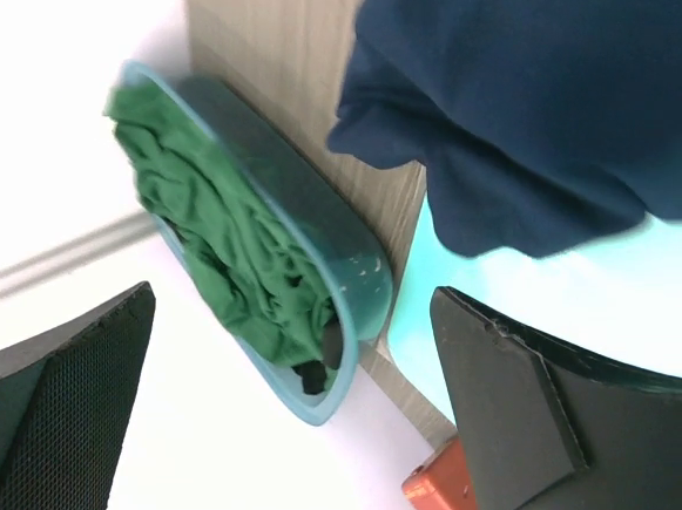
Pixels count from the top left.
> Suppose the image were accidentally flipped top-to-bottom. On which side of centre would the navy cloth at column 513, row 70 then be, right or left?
right
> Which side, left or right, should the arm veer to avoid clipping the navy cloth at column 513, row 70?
left
